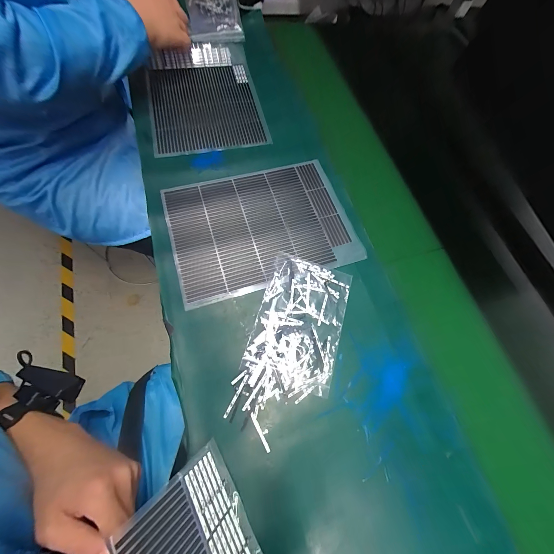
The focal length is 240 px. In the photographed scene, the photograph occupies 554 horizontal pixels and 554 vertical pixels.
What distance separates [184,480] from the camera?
9.58 inches

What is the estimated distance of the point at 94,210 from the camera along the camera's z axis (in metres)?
0.574

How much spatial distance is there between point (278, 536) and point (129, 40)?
2.553 ft

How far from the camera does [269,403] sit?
0.330 metres

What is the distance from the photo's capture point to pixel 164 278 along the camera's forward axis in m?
0.386

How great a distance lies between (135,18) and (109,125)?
0.242 meters

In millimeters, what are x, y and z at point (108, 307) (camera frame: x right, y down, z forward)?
(-704, 127, 1020)

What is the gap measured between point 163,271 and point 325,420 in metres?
0.325

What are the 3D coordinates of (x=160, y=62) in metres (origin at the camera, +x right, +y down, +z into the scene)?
(-0.245, -0.452, 0.516)

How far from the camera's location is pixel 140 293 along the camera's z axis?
3.423ft

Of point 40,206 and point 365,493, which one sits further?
point 40,206

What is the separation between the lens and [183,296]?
37.2cm

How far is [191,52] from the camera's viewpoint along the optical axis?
0.539 meters

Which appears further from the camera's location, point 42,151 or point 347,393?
point 42,151

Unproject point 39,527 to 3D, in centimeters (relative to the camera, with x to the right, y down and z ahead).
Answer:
(-20.7, 21.9, 21.4)

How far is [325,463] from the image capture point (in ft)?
1.028

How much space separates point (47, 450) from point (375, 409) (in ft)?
1.297

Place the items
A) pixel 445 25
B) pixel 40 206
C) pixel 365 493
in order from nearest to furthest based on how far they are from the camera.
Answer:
pixel 365 493
pixel 40 206
pixel 445 25

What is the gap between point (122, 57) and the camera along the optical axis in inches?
17.50

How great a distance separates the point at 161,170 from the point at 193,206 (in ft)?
0.316

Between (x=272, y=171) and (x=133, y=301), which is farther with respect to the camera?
(x=133, y=301)

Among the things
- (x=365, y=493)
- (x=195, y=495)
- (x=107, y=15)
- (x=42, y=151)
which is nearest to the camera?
(x=195, y=495)

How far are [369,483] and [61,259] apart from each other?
132.8 cm
